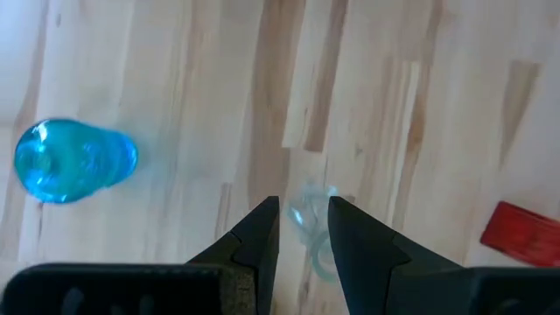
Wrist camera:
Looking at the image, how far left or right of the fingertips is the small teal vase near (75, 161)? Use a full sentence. The side-to-side move that centers the gripper on the small teal vase near (75, 161) is 17.2 centimeters to the left.
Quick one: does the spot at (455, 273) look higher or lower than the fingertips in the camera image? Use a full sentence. In the camera image, the spot at (455, 273) appears lower than the fingertips.
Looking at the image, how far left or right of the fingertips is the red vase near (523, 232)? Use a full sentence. The side-to-side move that centers the gripper on the red vase near (523, 232) is 22.0 centimeters to the right.
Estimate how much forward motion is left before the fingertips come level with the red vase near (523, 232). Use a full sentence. Only counting the approach direction, the red vase near (523, 232) is forward of the fingertip plane by 13.2 centimeters.
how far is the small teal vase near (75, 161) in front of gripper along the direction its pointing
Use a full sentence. The fingertips would come level with the small teal vase near (75, 161) after a forward move of 10.9 centimeters.
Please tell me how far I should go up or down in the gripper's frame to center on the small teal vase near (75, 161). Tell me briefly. The gripper should go 2.1 centimeters down.
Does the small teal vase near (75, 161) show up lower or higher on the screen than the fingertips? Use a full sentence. In the 2D image, the small teal vase near (75, 161) appears higher than the fingertips.
